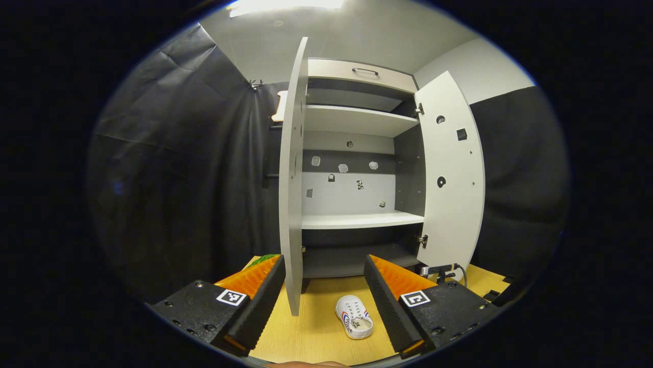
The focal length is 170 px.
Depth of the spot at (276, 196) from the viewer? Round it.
96 cm.
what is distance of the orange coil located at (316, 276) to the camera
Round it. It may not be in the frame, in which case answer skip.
skip
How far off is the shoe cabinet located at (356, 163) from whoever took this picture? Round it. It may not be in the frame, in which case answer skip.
79 cm.
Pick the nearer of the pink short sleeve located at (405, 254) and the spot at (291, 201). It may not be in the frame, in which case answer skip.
skip
